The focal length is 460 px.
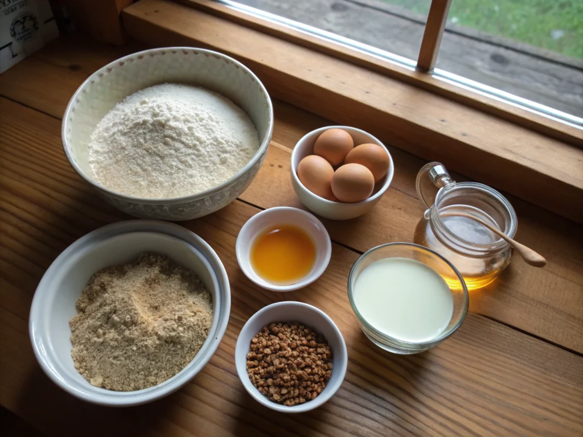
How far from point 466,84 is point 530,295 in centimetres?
41

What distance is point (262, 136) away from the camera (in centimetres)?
78

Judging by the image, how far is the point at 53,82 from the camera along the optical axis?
38.7 inches

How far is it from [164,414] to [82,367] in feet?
0.42

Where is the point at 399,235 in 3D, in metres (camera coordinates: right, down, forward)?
(0.19, 0.03, 0.80)

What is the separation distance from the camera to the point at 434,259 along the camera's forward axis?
704mm

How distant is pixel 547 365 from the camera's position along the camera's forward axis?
2.24 ft

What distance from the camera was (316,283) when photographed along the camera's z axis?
0.75 meters

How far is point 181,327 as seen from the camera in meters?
0.64

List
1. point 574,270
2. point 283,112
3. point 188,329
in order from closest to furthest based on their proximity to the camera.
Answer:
1. point 188,329
2. point 574,270
3. point 283,112

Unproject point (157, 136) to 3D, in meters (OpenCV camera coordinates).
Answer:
(-0.21, -0.13, 0.74)

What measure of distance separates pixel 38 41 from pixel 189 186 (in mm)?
613

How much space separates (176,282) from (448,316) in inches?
15.8

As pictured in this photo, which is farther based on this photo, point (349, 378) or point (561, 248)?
point (561, 248)

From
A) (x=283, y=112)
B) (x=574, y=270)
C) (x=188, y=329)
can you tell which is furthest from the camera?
(x=283, y=112)

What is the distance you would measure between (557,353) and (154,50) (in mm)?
828

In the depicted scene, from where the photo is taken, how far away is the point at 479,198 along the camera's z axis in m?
0.77

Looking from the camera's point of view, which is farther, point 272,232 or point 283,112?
point 283,112

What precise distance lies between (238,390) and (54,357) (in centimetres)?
25

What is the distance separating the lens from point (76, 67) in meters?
1.02

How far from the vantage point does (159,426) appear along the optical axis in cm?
63

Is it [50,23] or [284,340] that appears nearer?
[284,340]

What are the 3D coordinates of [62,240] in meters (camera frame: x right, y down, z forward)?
(-0.39, 0.04, 0.78)
